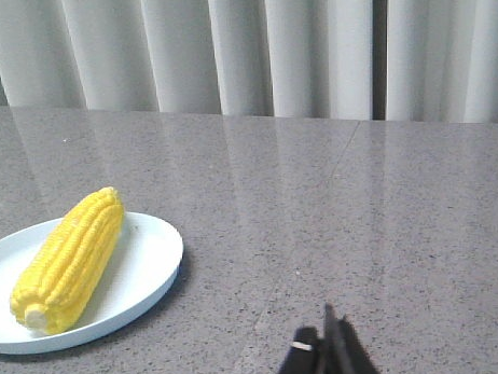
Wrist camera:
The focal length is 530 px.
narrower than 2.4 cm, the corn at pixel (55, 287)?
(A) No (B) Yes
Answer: A
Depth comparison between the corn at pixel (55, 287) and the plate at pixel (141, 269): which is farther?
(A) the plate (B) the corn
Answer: A
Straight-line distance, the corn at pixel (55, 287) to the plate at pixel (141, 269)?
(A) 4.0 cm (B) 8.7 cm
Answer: B
